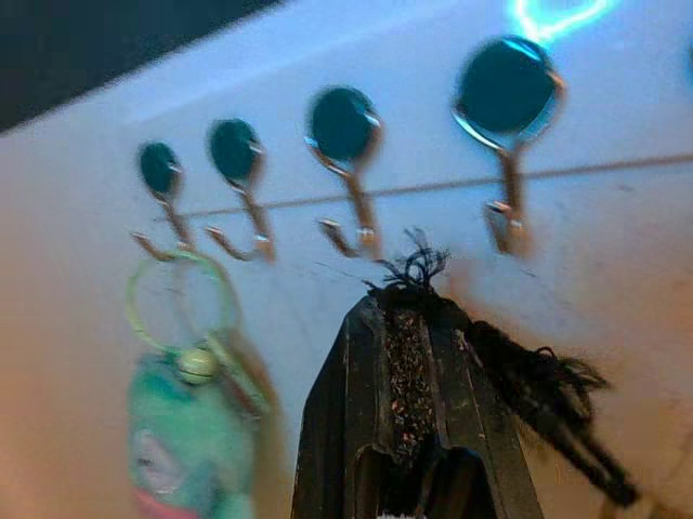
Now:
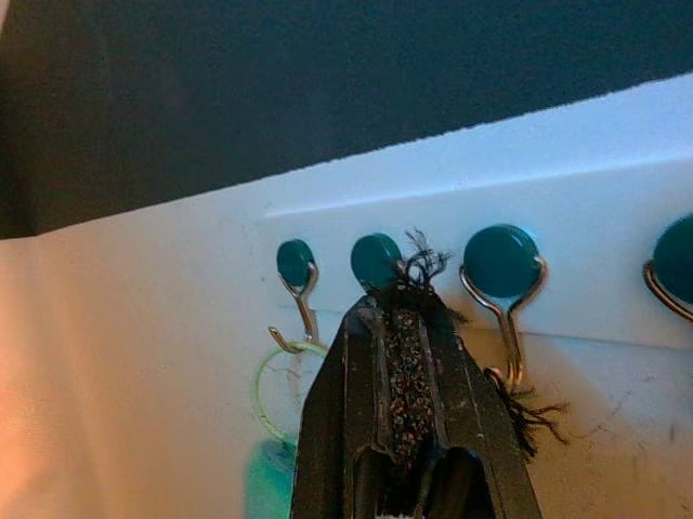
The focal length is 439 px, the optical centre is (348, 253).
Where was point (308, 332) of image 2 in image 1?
[182, 239]
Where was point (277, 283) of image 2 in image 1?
[142, 195]
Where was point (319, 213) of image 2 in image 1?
[174, 109]
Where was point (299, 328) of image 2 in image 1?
[171, 236]
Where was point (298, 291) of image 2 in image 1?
[165, 198]
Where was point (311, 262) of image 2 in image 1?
[172, 162]
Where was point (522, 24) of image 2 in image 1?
out of view
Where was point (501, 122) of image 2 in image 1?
out of view
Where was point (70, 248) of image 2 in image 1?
out of view
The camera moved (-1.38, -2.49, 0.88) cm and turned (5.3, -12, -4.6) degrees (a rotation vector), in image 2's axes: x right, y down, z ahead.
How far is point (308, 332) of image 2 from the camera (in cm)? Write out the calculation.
In image 1: (182, 239)
Lens distortion: small
With the camera's turn undone = (182, 239) rotated by (-5.3, 12, 4.6) degrees = (281, 270)
Parallax in y = 270 - 332 = -62 px
Pixels from centre = 270 - 253 = 17 px
Depth = (focal length × move down - pixels from centre × move ahead) / parallax = (439 × (-2.49) - 17 × 0.88) / (-62) = (-1093.11 - 14.96) / (-62) = -1108.07 / (-62) = 17.9 cm
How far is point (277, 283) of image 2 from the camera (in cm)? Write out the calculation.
In image 1: (142, 195)
Lens distortion: small
With the camera's turn undone = (142, 195) rotated by (-5.3, 12, 4.6) degrees = (250, 227)
Parallax in y = 227 - 283 = -56 px
Pixels from centre = 227 - 253 = -26 px
Depth = (focal length × move down - pixels from centre × move ahead) / parallax = (439 × (-2.49) - (-26) × 0.88) / (-56) = (-1093.11 - (-22.88)) / (-56) = -1070.23 / (-56) = 19.1 cm
